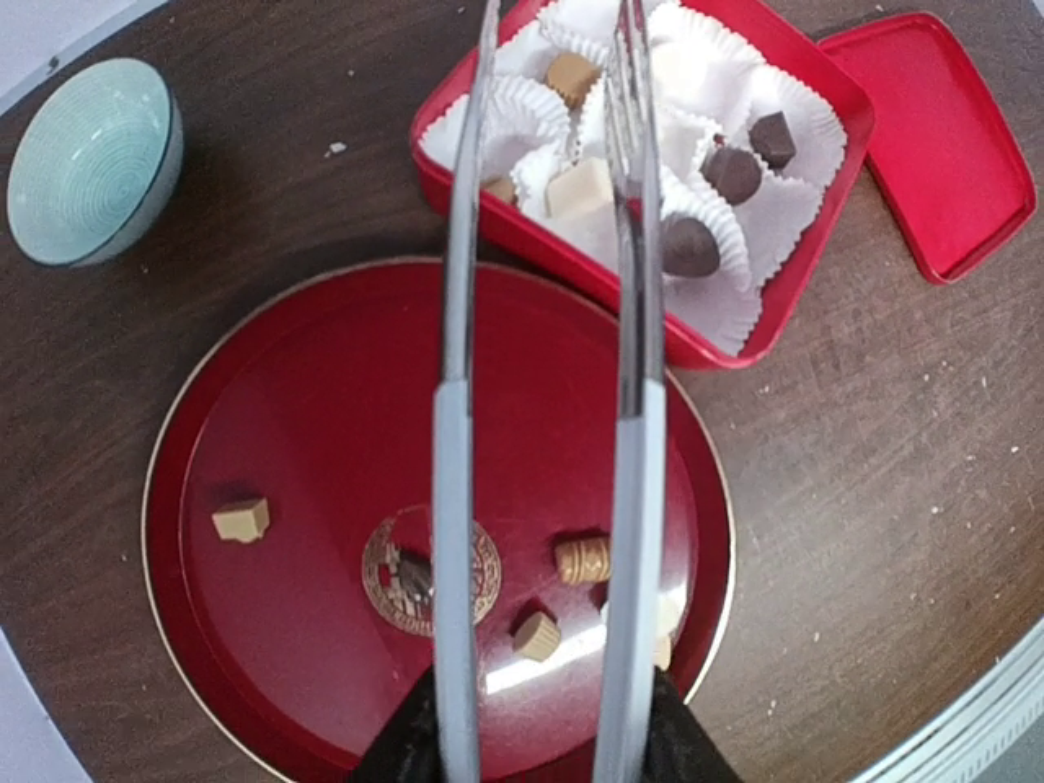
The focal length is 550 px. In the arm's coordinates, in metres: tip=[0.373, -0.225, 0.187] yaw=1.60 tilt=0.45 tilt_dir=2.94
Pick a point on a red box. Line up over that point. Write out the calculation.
Red box: pixel (791, 278)
Going straight down, the gripper lands at: (502, 520)
Offset right in the picture ≈ 0.133 m
Offset up in the picture ≈ 0.117 m
Picture right, in the arm's axes = (cos(yaw), sin(yaw)) = (cos(1.60), sin(1.60)) = (-0.029, 1.000)
Picture up, in the arm's axes = (-sin(yaw), cos(yaw)) = (-1.000, -0.029)
Move = offset right × picture right + offset up × picture up = 0.133 × (-0.029, 1.000) + 0.117 × (-1.000, -0.029) = (-0.121, 0.130) m
Goal = tip + move = (0.373, -0.225) + (-0.121, 0.130) = (0.252, -0.095) m
Distance to move = √((-0.121)² + 0.130²) = 0.178 m
Lined up to begin with (within 0.02 m)? 0.178 ≥ 0.02, so no
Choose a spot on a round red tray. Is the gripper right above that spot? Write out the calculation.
Round red tray: pixel (296, 424)
Going straight down, the gripper lands at: (502, 520)
Offset right in the picture ≈ -0.103 m
Offset up in the picture ≈ 0.047 m
Picture right, in the arm's axes = (cos(yaw), sin(yaw)) = (cos(1.60), sin(1.60)) = (-0.029, 1.000)
Picture up, in the arm's axes = (-sin(yaw), cos(yaw)) = (-1.000, -0.029)
Move = offset right × picture right + offset up × picture up = -0.103 × (-0.029, 1.000) + 0.047 × (-1.000, -0.029) = (-0.044, -0.104) m
Goal = tip + move = (0.373, -0.225) + (-0.044, -0.104) = (0.329, -0.329) m
Distance to move = √((-0.044)² + (-0.104)²) = 0.113 m
Lined up (within 0.02 m)? 0.113 ≥ 0.02, so no
